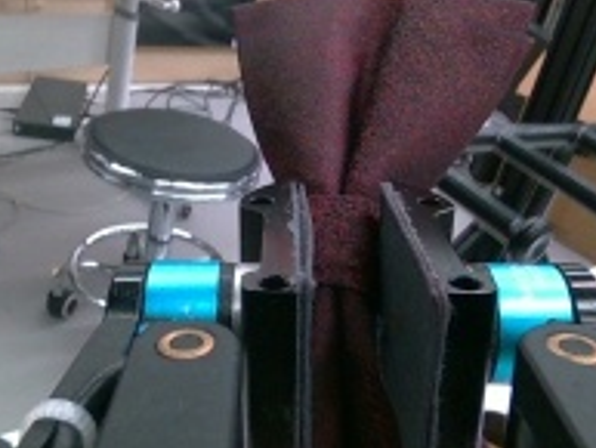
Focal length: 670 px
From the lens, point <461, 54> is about 11.9 cm away.
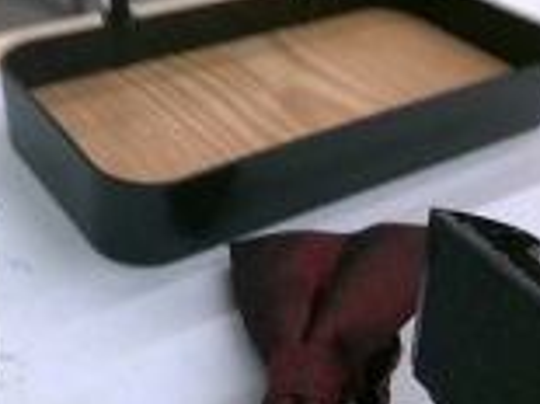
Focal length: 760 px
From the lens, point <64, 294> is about 20.4 cm away.
